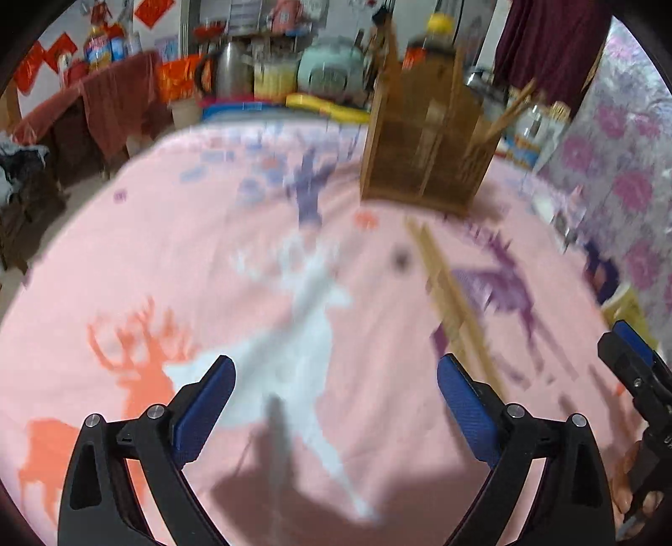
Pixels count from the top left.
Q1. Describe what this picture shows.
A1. A gripper's view of a table covered with a pink animal-print cloth, with a wooden holder, some sticks and a cluttered row of kitchen items behind.

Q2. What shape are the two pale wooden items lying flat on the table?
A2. Long, thin and straight

Q3. Tell me how far into the scene the pink deer-print cloth seen at column 125, row 261 sits, measured from the camera. Roughly is fine.
A3. Roughly 18 cm.

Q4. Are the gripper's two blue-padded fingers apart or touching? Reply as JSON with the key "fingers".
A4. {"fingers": "apart"}

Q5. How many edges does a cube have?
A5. Twelve edges

